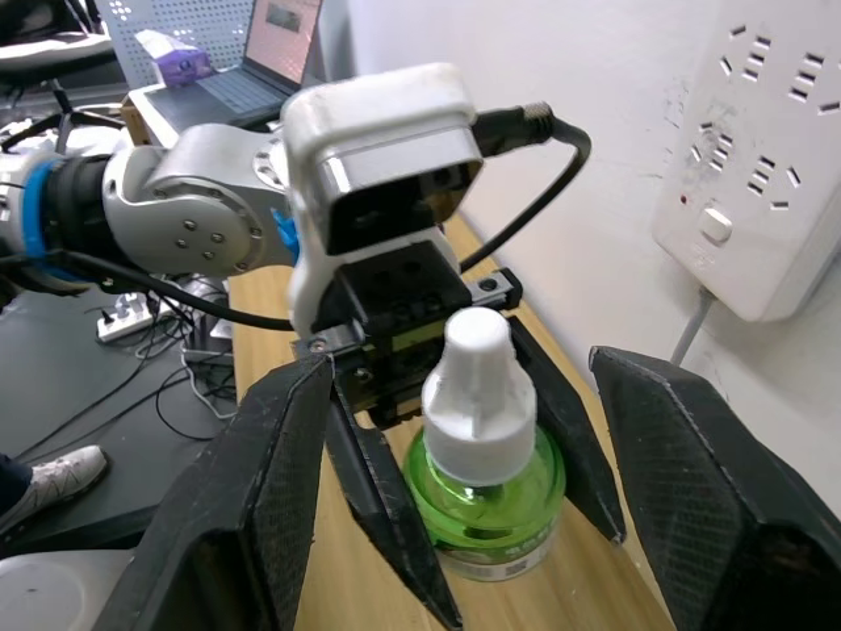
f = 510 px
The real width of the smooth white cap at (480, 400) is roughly 3 cm.
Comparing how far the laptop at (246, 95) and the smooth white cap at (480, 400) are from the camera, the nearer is the smooth white cap.
